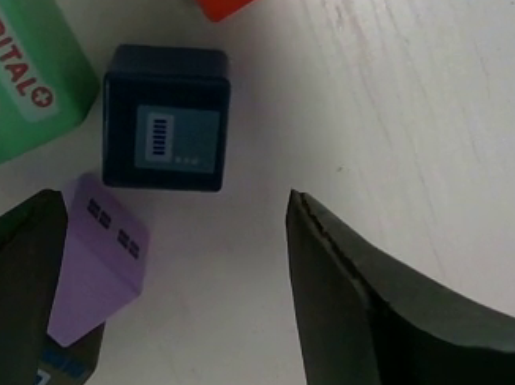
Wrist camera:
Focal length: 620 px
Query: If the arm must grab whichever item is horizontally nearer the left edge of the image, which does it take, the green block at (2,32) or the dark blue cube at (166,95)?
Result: The green block
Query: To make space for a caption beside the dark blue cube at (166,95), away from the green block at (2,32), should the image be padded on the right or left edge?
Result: Right
